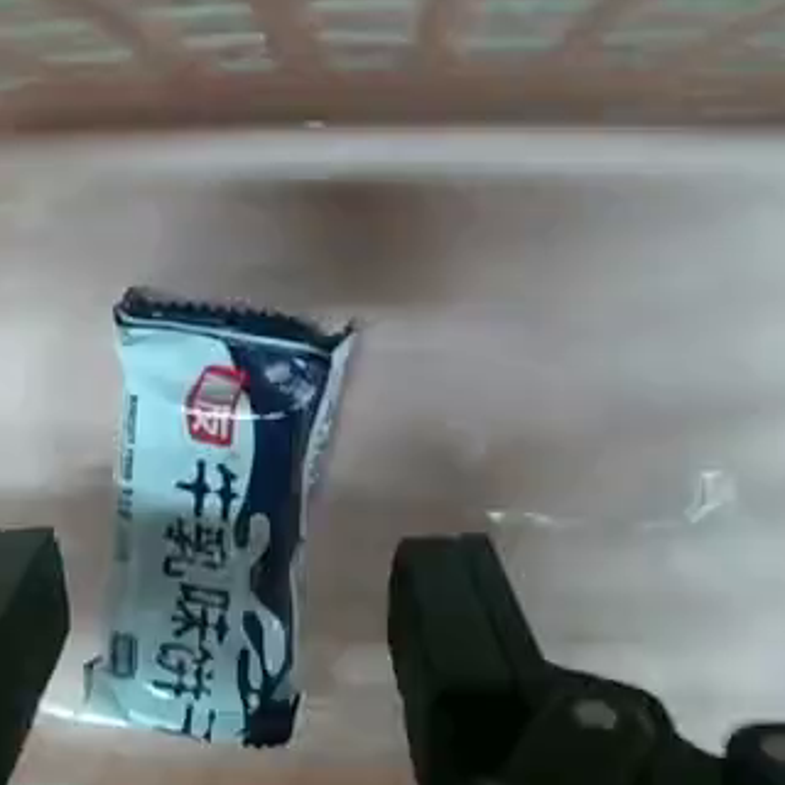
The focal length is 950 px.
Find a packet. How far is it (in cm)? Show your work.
Pixel: (222, 506)
Edge pixels: (174, 731), (235, 308)
Apparent size = √((235 − 174)² + (731 − 308)²) = 427 px
Physical size ≈ 8.8 cm
Distance from the camera = focal length × physical size ÷ apparent size = 950 × 8.8 ÷ 427 = 19.6 cm
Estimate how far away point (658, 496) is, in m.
0.204
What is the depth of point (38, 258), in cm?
20.3
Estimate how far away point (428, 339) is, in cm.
20.1
